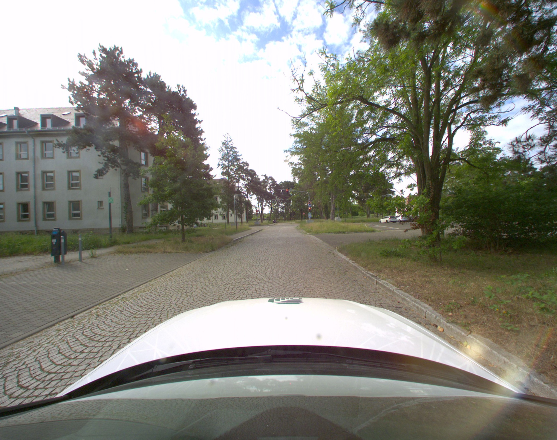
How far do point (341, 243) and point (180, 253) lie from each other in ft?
29.1

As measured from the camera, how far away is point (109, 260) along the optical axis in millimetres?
8857

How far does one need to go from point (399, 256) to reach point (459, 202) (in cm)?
328

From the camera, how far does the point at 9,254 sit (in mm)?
9862

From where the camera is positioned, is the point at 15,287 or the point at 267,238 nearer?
the point at 15,287

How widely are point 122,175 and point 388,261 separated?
80.8 ft

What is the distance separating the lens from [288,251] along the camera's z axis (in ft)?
32.4

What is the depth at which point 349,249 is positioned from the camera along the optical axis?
27.2ft

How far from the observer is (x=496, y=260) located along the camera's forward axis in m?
5.91

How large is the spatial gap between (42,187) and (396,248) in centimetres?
3583

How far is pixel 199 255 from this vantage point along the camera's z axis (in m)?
9.94

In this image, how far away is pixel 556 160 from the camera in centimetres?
548

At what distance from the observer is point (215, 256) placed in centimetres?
946

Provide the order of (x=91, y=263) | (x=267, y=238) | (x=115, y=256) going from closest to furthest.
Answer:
(x=91, y=263), (x=115, y=256), (x=267, y=238)

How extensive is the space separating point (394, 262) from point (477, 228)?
14.1ft

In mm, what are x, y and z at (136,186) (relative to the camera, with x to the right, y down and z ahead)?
(-18462, -4048, 26345)

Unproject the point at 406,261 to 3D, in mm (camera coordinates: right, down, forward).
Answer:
(3522, 1186, 5902)

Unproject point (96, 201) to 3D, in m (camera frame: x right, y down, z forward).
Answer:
(-21.21, -1.96, 23.73)

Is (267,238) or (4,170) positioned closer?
(267,238)

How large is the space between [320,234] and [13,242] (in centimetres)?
1918

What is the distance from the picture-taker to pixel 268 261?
24.2ft

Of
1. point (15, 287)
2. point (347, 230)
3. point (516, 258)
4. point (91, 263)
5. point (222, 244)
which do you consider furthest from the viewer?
point (347, 230)

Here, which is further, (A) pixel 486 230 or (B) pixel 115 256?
(B) pixel 115 256
